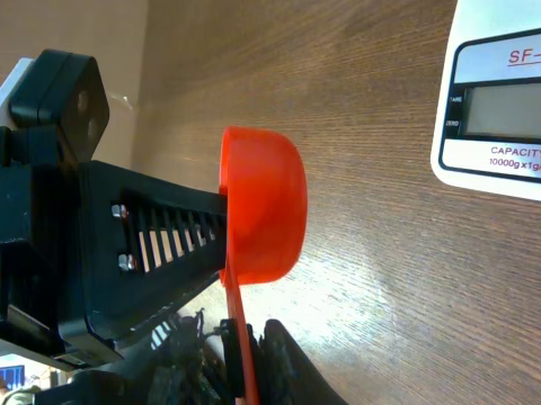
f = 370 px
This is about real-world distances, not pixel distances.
(1) Checking: how far is pixel (x=56, y=110) from pixel (x=367, y=198)?
Solution: approx. 18.1 centimetres
(2) depth of pixel (x=367, y=198)
Solution: approx. 23.8 centimetres
(3) What depth would a depth sensor at the camera report for pixel (x=497, y=128)?
Solution: approx. 16.0 centimetres
(4) What's the range from the camera to pixel (x=417, y=107)?
Solution: approx. 21.3 centimetres
(5) Estimate the distance that separates pixel (x=82, y=262) and pixel (x=417, y=107).
Solution: approx. 18.8 centimetres
(6) Looking at this photo, what's the depth of pixel (x=282, y=140)?
Solution: approx. 13.7 centimetres
(7) Farther one, pixel (x=56, y=110) or pixel (x=319, y=250)?
Solution: pixel (x=319, y=250)
